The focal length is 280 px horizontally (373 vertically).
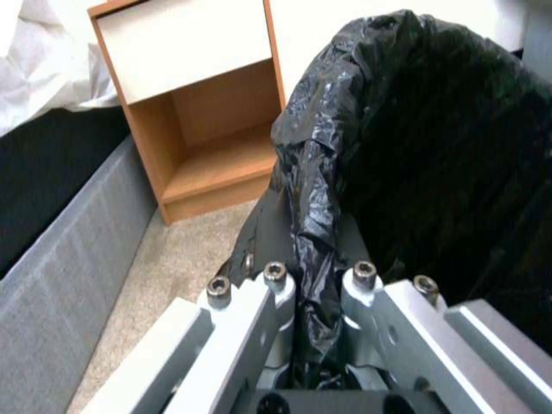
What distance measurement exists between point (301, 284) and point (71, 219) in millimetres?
624

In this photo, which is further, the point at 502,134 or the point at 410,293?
the point at 502,134

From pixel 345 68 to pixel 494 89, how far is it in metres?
0.105

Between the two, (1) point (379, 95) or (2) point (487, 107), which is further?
(2) point (487, 107)

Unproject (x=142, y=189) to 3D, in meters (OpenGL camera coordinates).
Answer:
(-0.401, 0.038, -0.840)

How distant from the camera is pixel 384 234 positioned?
19.3 centimetres

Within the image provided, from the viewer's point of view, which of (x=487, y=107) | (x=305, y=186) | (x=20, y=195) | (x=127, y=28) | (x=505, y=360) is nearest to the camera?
(x=505, y=360)

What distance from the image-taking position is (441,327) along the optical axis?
69 millimetres

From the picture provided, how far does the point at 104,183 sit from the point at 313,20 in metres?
0.589

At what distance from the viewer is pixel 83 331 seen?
532 mm

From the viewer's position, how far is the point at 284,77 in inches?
27.29

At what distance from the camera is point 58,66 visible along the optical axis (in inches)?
20.28

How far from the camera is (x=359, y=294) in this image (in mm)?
88

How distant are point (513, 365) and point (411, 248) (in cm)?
14.3

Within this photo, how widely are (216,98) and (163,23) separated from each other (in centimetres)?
39.2

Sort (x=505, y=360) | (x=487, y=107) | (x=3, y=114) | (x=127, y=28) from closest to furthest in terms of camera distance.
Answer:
(x=505, y=360)
(x=487, y=107)
(x=3, y=114)
(x=127, y=28)

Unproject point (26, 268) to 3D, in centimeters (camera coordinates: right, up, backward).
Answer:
(-41.2, -7.8, -45.9)

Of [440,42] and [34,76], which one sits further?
[34,76]

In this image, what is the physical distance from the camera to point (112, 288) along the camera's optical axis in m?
0.634

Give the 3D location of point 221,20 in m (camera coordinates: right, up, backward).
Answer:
(-0.121, 0.310, -0.621)

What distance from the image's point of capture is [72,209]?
22.85 inches

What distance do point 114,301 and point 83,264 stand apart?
0.107 m

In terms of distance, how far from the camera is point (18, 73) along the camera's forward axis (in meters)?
0.455
